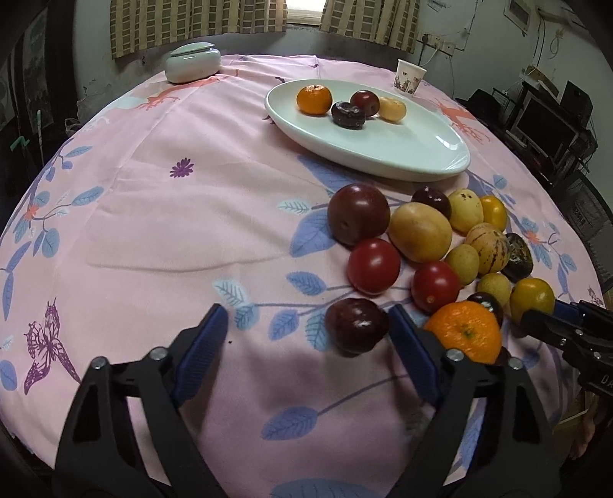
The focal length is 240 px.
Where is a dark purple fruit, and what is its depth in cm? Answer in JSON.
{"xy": [356, 324], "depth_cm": 9.9}
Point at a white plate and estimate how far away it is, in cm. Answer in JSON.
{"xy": [418, 149], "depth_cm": 25.1}
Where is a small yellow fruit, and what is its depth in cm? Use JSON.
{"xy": [463, 258], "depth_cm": 13.1}
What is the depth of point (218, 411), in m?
0.083
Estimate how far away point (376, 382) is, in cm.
9.9
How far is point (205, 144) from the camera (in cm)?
21.1
